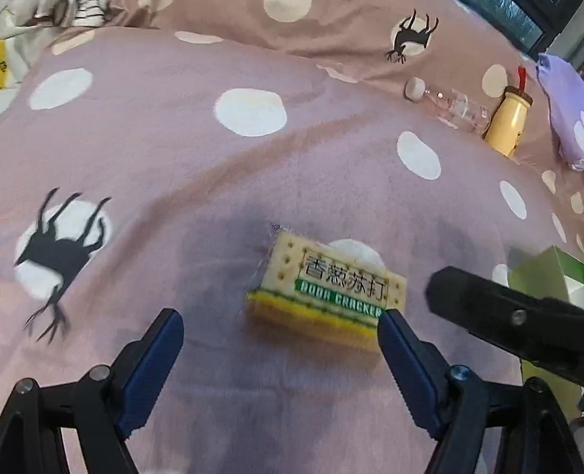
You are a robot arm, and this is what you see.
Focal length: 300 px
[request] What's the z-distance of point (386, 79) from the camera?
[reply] approximately 16.2 inches
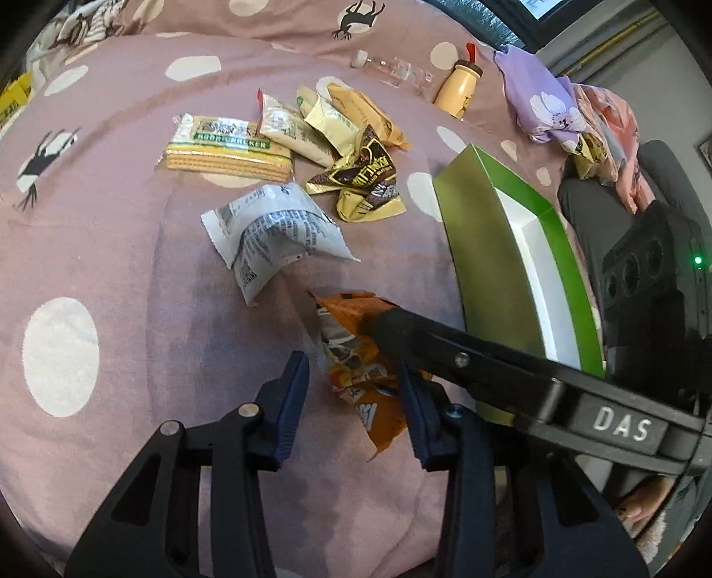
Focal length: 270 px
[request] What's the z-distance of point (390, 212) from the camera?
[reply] approximately 8.8 inches
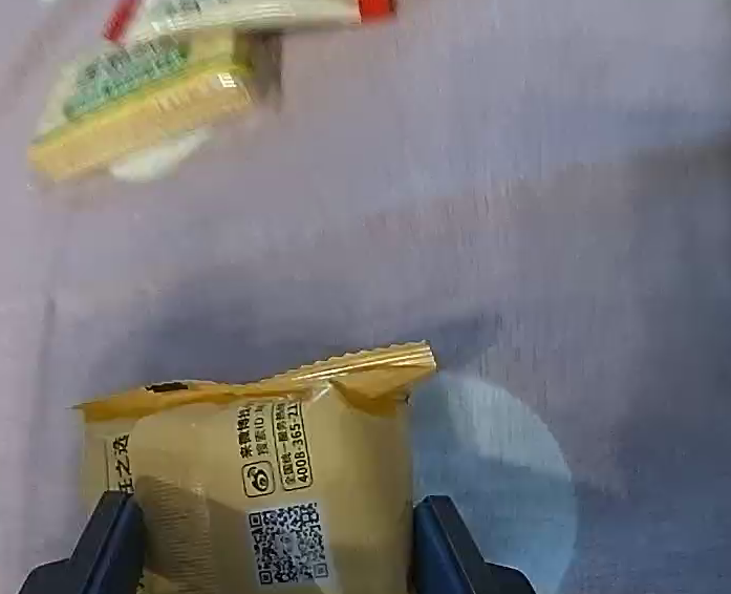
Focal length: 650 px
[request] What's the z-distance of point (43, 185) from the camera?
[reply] approximately 9.6 inches
